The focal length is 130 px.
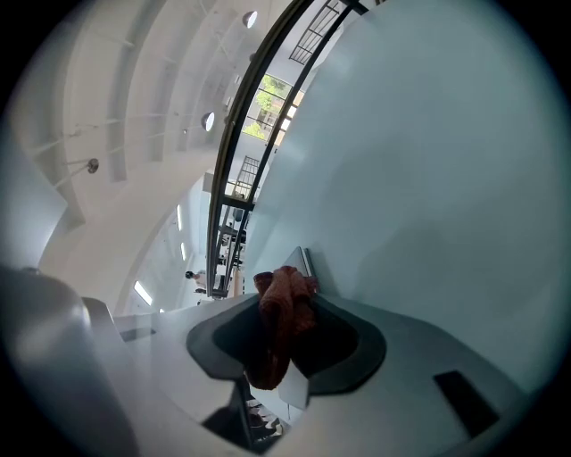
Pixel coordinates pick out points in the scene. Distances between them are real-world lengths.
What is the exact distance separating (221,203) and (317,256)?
0.783 meters

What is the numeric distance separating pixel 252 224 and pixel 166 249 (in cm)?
536.6

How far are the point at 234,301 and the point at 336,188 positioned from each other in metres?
0.162

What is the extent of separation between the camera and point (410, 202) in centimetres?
7.9

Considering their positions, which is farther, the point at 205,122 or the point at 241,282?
the point at 205,122

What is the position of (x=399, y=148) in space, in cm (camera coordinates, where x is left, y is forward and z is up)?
(-10.3, 9.1, 7.2)

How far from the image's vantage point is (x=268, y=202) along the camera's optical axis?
471 millimetres

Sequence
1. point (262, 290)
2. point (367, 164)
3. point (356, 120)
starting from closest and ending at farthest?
1. point (262, 290)
2. point (367, 164)
3. point (356, 120)

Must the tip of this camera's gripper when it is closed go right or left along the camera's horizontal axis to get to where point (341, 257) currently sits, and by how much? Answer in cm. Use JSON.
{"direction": "right", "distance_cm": 6.4}

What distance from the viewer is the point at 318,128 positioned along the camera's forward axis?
9.67 inches

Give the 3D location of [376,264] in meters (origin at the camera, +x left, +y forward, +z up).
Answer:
(-0.074, 0.096, -0.031)

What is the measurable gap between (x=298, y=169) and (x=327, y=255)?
221 millimetres

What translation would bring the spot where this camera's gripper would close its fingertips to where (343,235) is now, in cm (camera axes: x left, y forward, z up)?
(-6.8, 3.0, 4.4)

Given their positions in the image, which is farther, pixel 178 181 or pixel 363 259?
pixel 178 181

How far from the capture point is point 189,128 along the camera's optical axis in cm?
341.1

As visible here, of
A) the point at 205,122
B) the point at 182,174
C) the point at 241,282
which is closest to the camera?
the point at 241,282

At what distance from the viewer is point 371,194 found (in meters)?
0.115

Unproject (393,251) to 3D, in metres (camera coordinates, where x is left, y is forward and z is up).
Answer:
(-0.081, 0.086, -0.019)

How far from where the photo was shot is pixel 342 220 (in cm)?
14.4

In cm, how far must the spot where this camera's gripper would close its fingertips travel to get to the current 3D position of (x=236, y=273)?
111.9

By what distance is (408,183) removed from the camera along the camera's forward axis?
8.3 cm

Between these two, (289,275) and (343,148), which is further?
(343,148)

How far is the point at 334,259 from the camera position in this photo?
14.0cm

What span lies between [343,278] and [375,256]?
0.040 metres

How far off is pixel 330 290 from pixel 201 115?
621.9cm

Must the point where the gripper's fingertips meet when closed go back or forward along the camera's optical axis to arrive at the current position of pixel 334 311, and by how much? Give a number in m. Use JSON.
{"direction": "back", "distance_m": 0.041}

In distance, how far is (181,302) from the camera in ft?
14.433
